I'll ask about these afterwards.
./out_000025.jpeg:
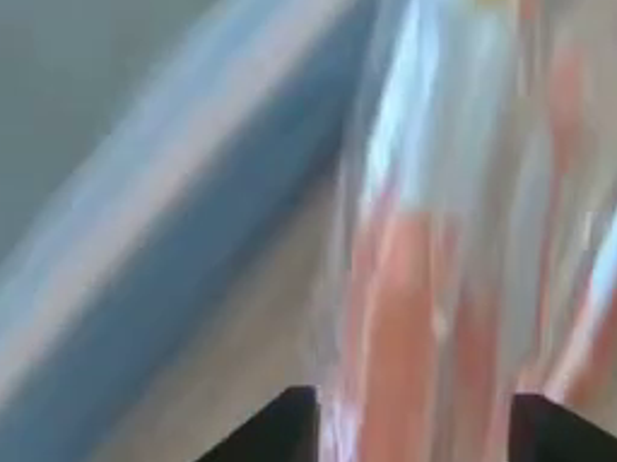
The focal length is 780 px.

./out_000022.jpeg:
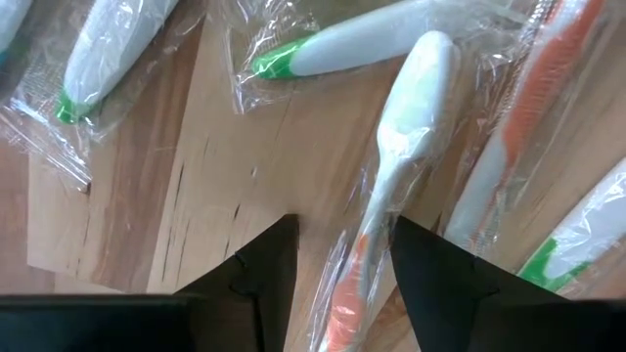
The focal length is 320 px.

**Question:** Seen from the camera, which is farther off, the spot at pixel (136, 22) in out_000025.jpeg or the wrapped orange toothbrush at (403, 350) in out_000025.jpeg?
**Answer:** the spot at pixel (136, 22) in out_000025.jpeg

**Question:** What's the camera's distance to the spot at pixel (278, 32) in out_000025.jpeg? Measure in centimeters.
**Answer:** 14.4 centimetres

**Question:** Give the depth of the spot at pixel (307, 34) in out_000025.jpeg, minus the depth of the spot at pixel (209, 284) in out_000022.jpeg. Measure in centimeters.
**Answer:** 8.3 centimetres

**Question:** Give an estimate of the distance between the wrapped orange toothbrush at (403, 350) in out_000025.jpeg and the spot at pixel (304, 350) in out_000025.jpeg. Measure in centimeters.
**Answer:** 6.1 centimetres

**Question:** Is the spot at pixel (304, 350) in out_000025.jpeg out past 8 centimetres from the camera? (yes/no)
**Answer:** yes

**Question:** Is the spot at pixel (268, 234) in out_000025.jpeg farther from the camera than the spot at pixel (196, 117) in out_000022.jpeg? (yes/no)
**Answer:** yes

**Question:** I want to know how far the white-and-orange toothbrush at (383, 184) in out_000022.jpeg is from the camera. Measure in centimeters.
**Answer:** 8.6 centimetres

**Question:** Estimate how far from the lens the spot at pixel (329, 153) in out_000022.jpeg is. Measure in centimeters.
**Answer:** 9.3 centimetres

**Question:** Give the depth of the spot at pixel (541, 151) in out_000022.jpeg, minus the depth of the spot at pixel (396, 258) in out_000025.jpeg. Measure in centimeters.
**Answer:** -4.9 centimetres

